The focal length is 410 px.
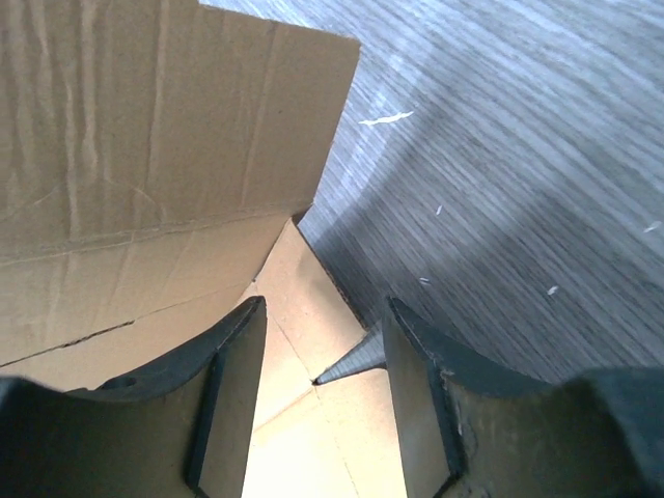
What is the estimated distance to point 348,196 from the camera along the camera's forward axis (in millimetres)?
171

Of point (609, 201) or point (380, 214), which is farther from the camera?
point (380, 214)

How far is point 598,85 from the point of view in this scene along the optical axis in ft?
0.328

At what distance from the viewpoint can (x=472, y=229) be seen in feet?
0.421

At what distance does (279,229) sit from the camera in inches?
7.05

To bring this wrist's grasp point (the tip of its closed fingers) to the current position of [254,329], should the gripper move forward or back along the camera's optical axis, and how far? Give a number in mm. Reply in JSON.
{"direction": "back", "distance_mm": 26}

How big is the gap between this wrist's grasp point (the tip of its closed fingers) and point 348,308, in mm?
28

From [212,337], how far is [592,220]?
0.101 m

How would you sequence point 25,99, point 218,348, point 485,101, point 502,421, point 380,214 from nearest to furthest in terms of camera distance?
1. point 502,421
2. point 25,99
3. point 218,348
4. point 485,101
5. point 380,214

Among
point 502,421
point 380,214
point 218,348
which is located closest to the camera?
point 502,421

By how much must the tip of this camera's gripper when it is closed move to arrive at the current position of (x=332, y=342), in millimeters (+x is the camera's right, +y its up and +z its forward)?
(5, -22, 34)

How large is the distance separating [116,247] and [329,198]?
8.9 centimetres

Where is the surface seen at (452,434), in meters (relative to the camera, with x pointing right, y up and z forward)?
(0.019, -0.028, 0.062)

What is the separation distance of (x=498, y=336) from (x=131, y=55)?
12.0 cm

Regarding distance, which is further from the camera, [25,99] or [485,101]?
[485,101]

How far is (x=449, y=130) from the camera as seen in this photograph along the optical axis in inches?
5.21

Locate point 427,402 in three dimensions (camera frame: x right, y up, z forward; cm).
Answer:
(1.9, -2.8, 7.7)

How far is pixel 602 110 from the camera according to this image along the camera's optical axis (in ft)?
0.327

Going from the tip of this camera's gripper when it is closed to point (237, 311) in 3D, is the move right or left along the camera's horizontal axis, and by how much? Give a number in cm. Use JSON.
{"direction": "left", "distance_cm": 2.5}

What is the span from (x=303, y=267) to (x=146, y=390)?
0.128 metres

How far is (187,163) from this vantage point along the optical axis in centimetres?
11.3

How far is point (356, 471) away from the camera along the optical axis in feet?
0.579

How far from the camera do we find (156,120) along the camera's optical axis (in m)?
0.096

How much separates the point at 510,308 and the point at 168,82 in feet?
0.359

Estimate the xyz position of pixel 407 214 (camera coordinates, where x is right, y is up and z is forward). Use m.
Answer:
(0.029, 0.014, 0.147)

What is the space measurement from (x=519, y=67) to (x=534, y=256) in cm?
5.4

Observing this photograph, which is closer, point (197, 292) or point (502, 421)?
point (502, 421)
